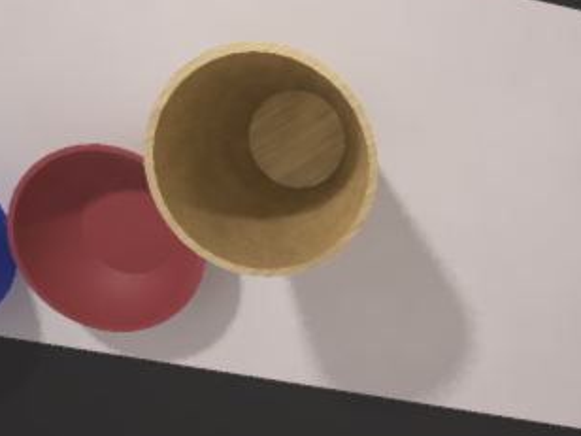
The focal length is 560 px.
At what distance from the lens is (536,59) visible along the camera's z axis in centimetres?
28.6

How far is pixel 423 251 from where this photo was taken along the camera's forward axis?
1.034 feet

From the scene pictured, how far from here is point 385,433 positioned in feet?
1.13

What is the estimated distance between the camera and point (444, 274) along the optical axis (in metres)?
0.32

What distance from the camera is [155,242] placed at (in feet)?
1.08

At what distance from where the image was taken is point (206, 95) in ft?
0.75

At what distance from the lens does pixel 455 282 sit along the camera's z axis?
0.32 meters
